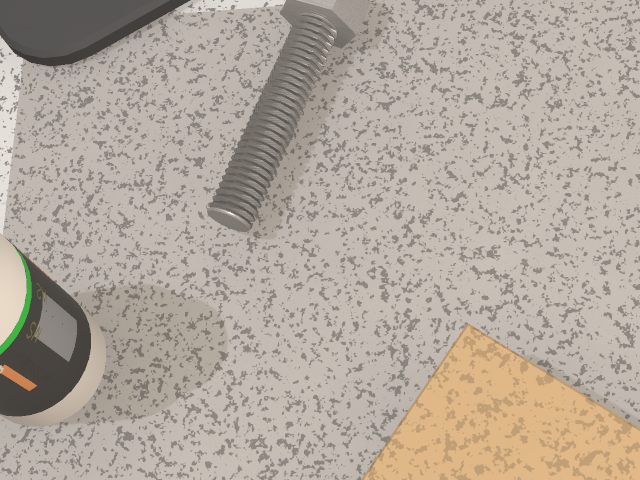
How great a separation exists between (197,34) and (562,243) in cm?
15.1

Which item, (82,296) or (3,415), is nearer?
(3,415)

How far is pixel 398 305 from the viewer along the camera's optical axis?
372 mm

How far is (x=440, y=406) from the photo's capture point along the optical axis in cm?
31.7

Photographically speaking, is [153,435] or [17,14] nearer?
[153,435]

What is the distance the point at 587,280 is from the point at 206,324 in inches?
4.81

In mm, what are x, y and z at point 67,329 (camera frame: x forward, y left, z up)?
(347, 75, -27)

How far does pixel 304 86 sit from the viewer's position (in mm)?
388

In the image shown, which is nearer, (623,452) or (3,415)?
(623,452)

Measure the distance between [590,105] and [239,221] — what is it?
0.401 ft

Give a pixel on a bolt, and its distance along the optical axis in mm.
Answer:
(282, 104), 384 mm

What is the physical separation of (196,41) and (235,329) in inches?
4.33

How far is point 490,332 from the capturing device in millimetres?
364

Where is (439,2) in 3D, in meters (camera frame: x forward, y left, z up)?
(0.410, -0.042, 0.083)

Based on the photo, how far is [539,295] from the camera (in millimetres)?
366

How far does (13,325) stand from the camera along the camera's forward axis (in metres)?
0.314

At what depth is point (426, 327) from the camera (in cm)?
36.8

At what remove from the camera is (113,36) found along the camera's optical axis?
1.375 ft
